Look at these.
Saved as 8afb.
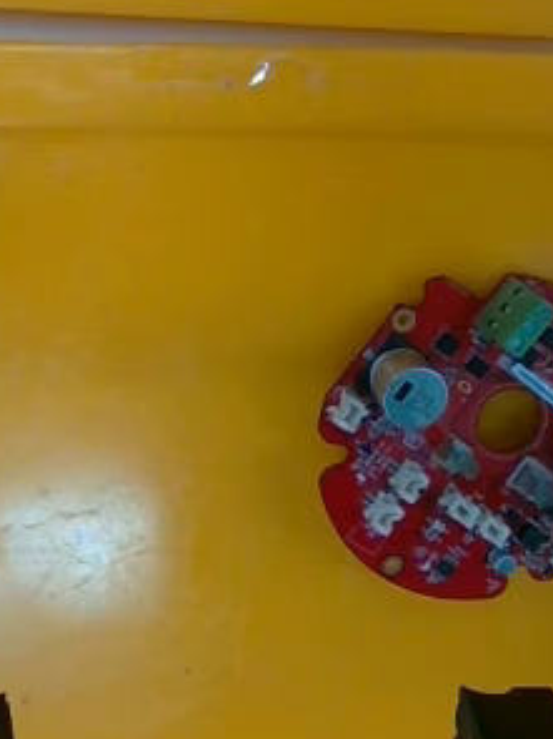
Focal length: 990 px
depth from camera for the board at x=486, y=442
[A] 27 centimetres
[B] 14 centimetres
A
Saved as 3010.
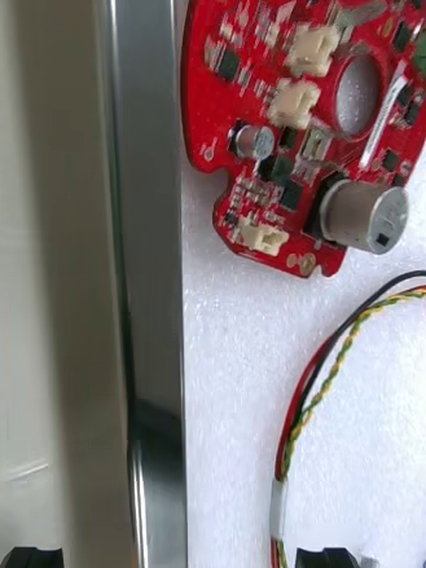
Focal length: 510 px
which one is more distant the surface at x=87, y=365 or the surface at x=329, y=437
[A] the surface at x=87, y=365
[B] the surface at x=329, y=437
B
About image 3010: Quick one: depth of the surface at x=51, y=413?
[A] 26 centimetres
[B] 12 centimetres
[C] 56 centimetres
B
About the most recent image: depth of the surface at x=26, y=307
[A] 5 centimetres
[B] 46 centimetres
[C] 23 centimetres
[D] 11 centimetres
D
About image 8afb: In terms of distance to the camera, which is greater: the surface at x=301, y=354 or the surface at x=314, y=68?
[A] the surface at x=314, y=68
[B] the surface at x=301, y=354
B
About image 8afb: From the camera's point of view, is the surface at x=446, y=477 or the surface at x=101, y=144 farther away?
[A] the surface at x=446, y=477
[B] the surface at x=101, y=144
A
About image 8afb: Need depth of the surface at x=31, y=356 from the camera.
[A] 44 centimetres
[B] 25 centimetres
B
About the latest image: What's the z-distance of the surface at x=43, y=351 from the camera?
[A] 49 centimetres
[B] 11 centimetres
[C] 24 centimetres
B
